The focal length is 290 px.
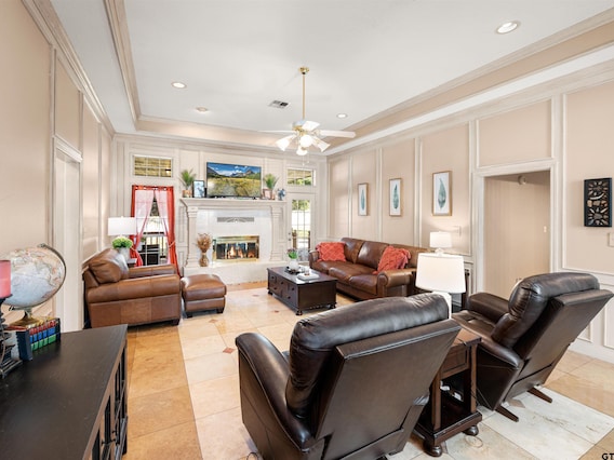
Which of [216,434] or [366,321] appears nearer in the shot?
[366,321]

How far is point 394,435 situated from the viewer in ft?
5.06

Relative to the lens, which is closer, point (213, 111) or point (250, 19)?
point (250, 19)

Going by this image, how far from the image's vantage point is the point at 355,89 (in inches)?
159

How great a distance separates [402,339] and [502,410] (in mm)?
1701

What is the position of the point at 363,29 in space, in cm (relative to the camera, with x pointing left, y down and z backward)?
(-53, -191, -277)

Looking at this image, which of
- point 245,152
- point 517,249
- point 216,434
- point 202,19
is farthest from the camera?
point 245,152

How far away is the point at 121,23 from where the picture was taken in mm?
2532

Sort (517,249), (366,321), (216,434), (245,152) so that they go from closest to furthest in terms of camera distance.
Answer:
(366,321) → (216,434) → (517,249) → (245,152)

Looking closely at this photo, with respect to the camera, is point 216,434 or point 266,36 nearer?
point 216,434

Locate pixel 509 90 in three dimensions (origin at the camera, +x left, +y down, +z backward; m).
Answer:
(-2.40, -1.67, -3.56)

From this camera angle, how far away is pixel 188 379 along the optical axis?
98.1 inches

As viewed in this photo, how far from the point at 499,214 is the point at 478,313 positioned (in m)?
2.44

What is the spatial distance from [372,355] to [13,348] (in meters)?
1.51

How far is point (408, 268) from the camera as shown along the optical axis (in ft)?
15.1

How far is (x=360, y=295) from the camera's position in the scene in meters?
4.64

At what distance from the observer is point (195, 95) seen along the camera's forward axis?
415 cm

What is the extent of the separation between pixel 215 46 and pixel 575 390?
458cm

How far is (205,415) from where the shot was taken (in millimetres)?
2063

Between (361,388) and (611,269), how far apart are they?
3.33m

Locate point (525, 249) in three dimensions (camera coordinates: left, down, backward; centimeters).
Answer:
(-331, 30, -456)

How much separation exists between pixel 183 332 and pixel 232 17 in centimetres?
342

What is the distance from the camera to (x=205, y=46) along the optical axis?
2.96 metres
